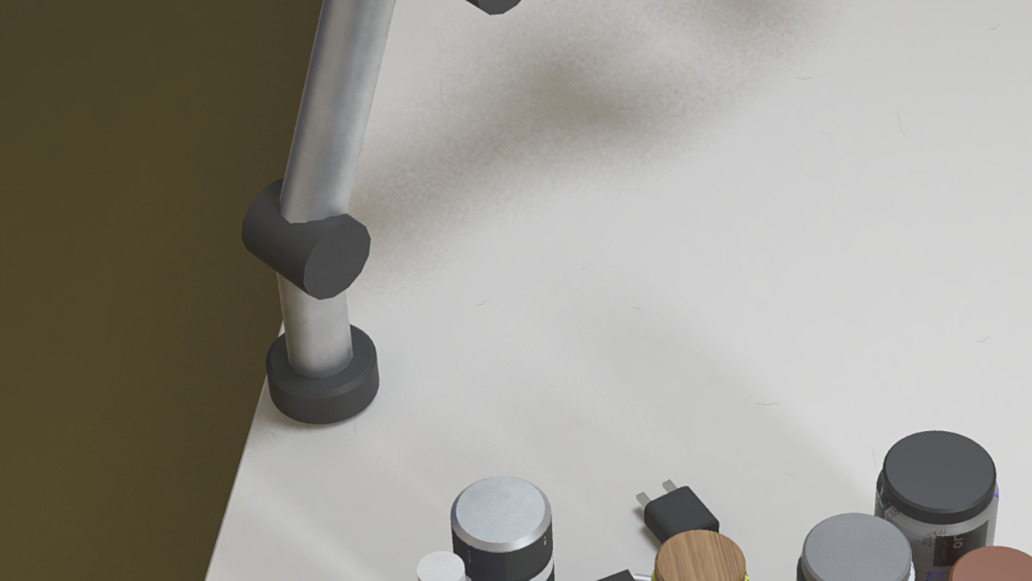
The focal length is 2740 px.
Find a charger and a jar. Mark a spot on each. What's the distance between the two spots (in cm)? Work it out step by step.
Charger: at (676, 512), depth ~ 190.6 cm
Jar: at (938, 499), depth ~ 173.8 cm
Gap across the image ~ 15.8 cm
Depth gap = 190.6 - 173.8 = 16.8 cm
Total distance = sqrt(gap across the image**2 + depth gap**2) = sqrt(15.8**2 + 16.8**2) = 23.1 cm
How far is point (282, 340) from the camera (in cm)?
203.2
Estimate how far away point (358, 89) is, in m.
1.863
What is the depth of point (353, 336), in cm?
203.1
